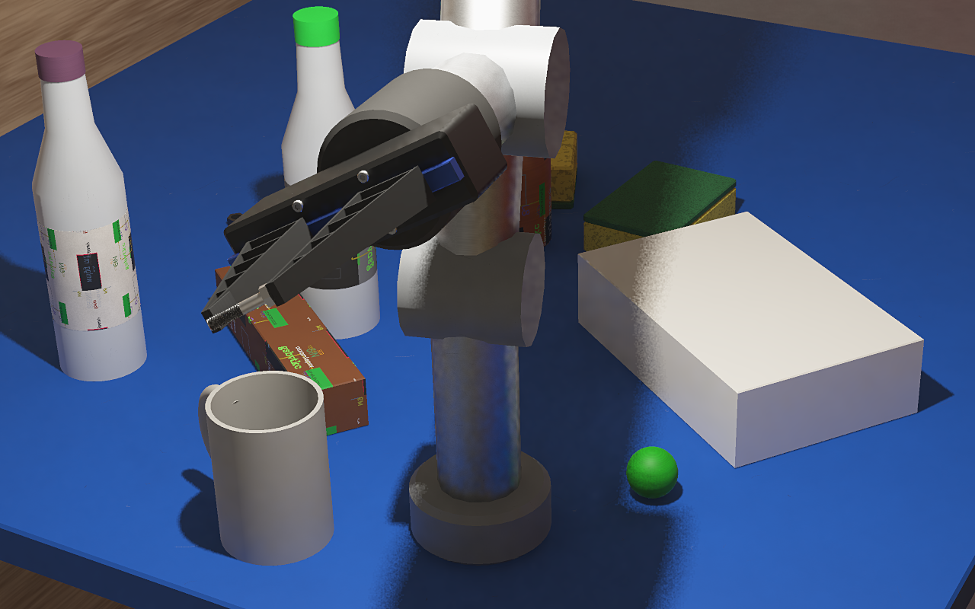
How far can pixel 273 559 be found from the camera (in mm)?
1129

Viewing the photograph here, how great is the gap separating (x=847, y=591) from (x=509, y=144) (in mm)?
350

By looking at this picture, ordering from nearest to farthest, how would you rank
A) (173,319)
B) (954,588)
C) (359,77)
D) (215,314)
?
(215,314)
(954,588)
(173,319)
(359,77)

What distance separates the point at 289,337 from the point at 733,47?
0.698 metres

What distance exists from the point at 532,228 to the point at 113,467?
38.7 cm

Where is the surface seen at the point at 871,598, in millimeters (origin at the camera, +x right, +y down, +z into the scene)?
(217, 166, 1088)

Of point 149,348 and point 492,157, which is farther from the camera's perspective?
point 149,348

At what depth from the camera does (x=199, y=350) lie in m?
1.354

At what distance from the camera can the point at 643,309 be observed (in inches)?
50.11

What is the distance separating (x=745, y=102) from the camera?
5.611ft

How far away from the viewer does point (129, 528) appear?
3.833 ft

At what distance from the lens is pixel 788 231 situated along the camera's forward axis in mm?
1489

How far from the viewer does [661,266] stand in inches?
52.12

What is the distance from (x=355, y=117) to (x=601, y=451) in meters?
0.458

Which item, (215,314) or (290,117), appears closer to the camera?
(215,314)

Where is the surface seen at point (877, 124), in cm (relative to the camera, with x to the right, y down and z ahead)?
(33.5, -15.5, 166.0)

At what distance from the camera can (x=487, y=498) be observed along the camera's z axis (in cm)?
112.0
